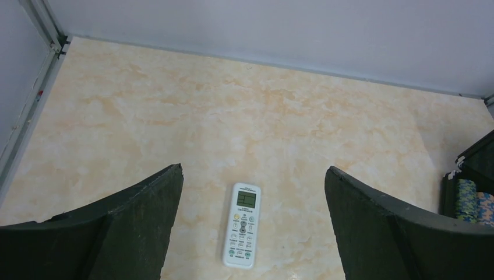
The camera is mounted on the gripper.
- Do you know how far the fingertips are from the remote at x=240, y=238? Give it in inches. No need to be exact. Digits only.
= 11
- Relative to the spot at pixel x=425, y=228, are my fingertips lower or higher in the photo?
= higher
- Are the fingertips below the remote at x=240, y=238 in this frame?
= no
